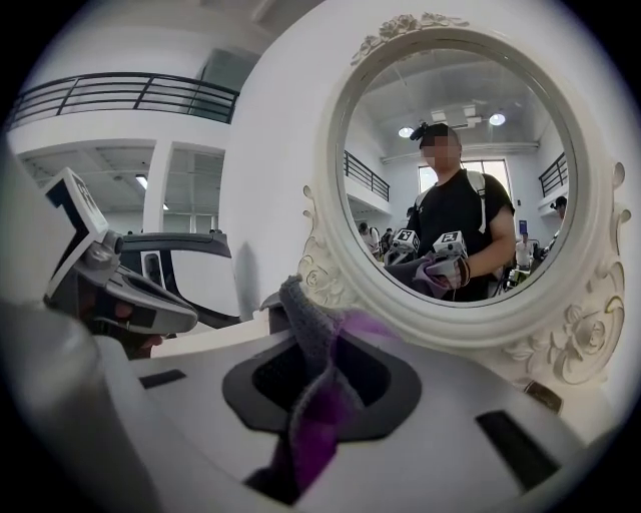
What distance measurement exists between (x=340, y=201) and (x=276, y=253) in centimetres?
32.8

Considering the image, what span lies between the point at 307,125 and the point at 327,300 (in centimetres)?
48.9

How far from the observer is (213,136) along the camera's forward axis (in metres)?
1.53

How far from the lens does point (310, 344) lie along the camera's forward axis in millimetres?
72

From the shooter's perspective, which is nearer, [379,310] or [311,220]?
[379,310]

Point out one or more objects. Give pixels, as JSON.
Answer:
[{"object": "cloth", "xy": [315, 401]}]

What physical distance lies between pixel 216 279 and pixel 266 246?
262mm

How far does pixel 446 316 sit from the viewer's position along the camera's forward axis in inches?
6.67

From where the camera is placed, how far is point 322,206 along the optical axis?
32.1 centimetres

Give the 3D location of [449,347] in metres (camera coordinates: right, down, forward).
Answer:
(0.179, 0.133, 0.159)

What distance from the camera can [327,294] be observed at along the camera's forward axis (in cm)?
33.2

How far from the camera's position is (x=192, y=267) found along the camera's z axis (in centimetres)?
47.5

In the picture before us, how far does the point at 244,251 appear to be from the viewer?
2.844 feet

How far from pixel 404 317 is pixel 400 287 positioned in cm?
5.6

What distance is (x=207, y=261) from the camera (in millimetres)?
531

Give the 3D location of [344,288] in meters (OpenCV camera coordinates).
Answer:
(0.042, 0.070, 0.306)

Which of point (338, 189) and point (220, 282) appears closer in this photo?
point (338, 189)
